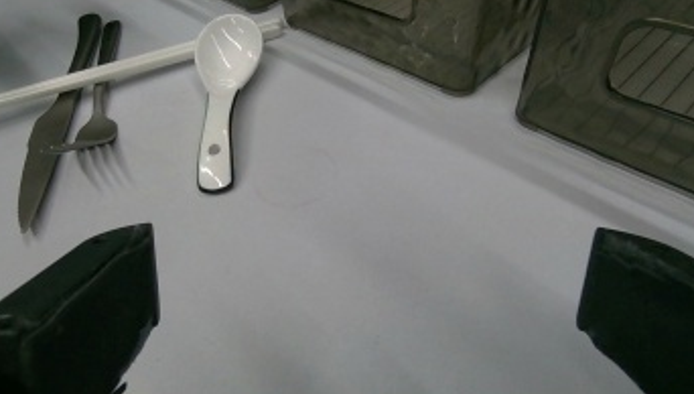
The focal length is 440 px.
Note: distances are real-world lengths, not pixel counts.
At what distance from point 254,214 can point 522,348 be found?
4.57 inches

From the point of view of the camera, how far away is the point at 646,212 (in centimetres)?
17.5

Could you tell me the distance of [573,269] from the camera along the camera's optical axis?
0.161 meters

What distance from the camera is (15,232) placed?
0.198 metres

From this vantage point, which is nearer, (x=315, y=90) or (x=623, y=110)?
(x=623, y=110)

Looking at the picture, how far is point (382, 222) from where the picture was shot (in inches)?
7.21

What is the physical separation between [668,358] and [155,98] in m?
0.268

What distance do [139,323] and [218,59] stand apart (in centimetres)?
21.5

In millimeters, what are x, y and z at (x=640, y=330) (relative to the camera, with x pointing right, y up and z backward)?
(47, -22, -74)

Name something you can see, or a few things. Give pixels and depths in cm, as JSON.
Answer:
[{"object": "steel fork", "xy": [98, 118], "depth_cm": 25.0}, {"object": "steel knife", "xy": [45, 145], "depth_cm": 23.6}, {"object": "white spoon", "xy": [222, 74], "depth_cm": 25.4}]

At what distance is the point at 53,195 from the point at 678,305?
243 millimetres

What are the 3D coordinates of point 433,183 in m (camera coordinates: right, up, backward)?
(0.037, 0.006, -0.195)

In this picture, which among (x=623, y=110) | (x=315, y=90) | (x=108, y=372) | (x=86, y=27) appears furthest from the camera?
(x=86, y=27)

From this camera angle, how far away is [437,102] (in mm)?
234

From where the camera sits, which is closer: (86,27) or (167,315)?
(167,315)

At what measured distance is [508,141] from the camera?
0.209m

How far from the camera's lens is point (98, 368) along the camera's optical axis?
65 millimetres

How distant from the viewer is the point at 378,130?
0.730ft
